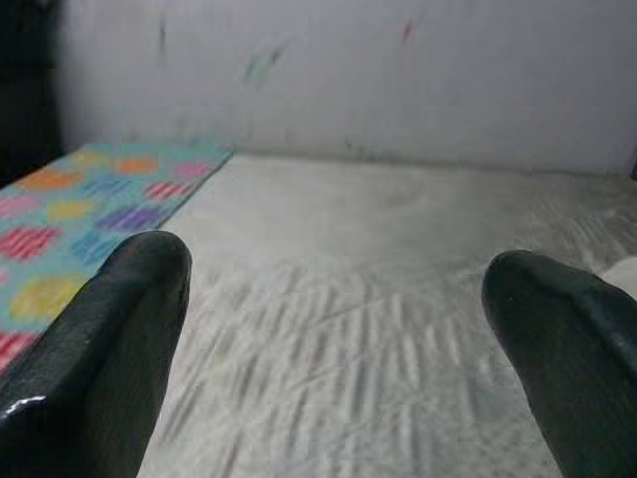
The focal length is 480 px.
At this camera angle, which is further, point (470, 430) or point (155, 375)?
point (470, 430)

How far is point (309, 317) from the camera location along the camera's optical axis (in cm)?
77.0

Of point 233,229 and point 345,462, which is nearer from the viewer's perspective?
point 345,462

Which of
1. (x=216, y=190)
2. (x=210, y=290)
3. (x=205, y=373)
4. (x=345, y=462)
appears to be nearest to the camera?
(x=345, y=462)

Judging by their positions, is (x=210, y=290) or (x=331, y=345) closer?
(x=331, y=345)

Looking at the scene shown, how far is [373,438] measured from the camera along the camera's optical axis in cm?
55.9

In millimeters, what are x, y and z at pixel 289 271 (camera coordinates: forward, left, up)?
(903, 55, -61)

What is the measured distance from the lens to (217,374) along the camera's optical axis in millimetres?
646

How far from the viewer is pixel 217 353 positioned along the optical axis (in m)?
0.685

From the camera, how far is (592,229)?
1121 mm

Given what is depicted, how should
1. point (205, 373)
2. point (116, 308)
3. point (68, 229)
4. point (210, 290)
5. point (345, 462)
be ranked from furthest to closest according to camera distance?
1. point (68, 229)
2. point (210, 290)
3. point (205, 373)
4. point (345, 462)
5. point (116, 308)

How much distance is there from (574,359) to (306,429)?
1.771ft

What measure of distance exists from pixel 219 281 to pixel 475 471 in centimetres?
52.1

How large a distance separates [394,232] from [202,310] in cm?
48.3

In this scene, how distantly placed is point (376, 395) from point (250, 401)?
164mm

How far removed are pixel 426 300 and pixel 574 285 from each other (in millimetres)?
770

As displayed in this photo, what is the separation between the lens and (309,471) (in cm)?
51.8

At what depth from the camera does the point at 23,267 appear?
2.889 ft

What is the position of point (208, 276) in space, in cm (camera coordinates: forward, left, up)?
(87.4, 20.5, -7.0)

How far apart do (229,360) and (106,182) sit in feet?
2.720

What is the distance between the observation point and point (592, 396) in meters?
0.070

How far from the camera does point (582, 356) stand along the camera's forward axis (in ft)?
0.235

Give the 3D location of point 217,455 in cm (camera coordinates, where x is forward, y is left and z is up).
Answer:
(53.3, 11.5, -24.5)
